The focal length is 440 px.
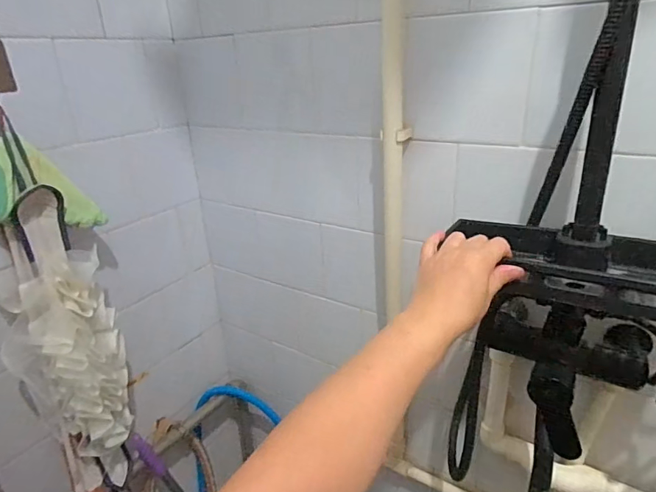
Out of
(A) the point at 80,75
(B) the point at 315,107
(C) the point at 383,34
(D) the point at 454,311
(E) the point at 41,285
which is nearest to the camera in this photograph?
(D) the point at 454,311

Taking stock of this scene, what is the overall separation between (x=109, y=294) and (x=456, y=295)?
61.5cm

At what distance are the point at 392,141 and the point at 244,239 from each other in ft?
1.693

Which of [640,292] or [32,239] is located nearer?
[640,292]

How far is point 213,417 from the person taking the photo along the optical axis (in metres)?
0.962

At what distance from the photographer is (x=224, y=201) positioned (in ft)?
3.076

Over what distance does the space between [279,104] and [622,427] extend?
0.833m

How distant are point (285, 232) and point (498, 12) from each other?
67.3 cm

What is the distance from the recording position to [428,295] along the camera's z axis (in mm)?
410

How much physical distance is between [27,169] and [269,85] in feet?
1.671

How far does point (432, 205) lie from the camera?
611 mm

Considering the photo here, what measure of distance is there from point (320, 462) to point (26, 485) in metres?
0.666

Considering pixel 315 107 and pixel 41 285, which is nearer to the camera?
pixel 41 285

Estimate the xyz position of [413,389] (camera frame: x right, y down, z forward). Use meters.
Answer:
(0.067, 0.112, 0.344)

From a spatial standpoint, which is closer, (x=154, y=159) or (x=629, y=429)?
(x=629, y=429)

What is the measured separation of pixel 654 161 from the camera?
0.471 m

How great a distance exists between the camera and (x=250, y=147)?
0.949m

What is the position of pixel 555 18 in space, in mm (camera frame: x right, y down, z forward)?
(240, -241, 467)

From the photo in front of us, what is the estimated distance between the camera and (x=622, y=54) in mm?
401

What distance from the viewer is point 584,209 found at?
46.4 cm

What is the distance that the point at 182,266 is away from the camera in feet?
2.938

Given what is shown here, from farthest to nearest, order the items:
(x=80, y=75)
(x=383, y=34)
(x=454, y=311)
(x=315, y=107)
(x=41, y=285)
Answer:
(x=315, y=107)
(x=80, y=75)
(x=41, y=285)
(x=383, y=34)
(x=454, y=311)

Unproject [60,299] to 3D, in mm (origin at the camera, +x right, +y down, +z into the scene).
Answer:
(-382, 76, 620)
